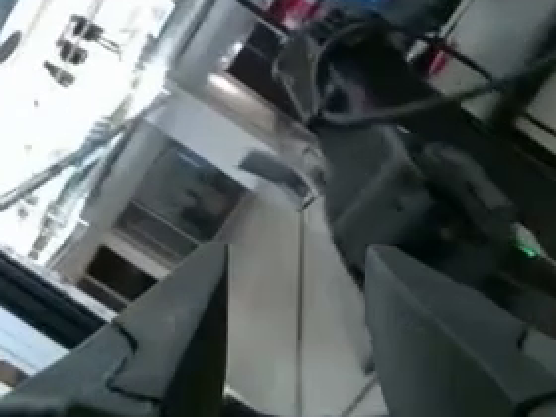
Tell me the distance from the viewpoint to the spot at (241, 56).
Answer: roughly 500cm
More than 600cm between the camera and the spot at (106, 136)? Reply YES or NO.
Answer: NO
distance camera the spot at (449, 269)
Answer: roughly 30cm
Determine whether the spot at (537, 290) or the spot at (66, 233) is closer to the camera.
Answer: the spot at (537, 290)
